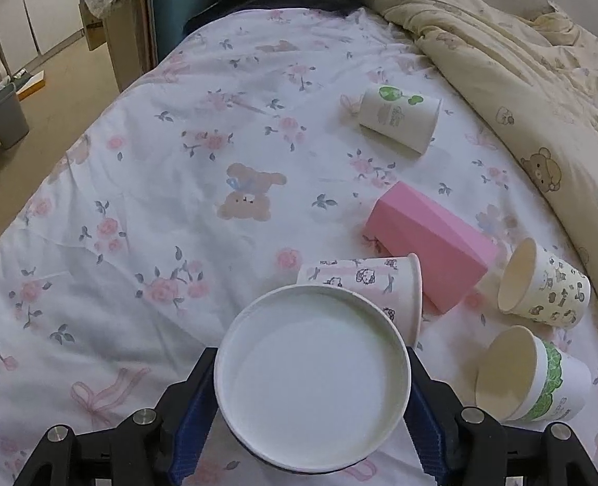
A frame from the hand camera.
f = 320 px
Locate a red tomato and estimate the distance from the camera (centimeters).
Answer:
Not in view.
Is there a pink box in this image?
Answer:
Yes.
